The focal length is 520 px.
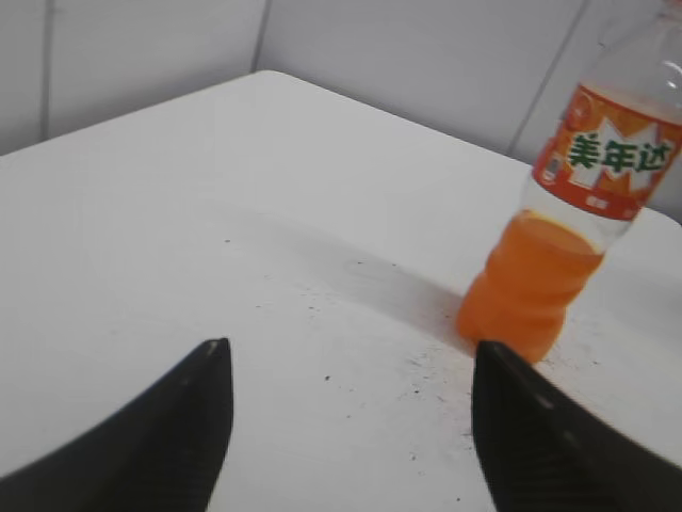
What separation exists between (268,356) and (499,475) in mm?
238

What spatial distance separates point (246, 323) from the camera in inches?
13.46

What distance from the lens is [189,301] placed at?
1.139 feet

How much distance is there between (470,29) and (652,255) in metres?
0.384

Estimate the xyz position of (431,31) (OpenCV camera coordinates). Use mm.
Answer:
(129, -297, 756)

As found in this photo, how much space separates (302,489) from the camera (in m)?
0.256

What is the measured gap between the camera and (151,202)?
17.22 inches

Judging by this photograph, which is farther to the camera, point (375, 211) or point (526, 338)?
point (375, 211)

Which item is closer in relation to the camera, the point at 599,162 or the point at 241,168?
the point at 599,162

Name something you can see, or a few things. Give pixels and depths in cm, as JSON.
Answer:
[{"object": "bottle", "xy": [564, 245], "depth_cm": 32.9}]

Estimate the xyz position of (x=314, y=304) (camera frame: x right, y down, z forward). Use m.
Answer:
(-0.019, 0.047, 0.374)

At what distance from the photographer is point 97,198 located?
1.386ft

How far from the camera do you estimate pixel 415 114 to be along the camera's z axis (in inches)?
31.86

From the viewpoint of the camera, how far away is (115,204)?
422mm

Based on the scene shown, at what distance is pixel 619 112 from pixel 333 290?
0.713 feet

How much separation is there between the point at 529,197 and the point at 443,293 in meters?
0.113

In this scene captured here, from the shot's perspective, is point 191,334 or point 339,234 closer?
point 191,334

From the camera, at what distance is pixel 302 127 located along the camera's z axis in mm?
665
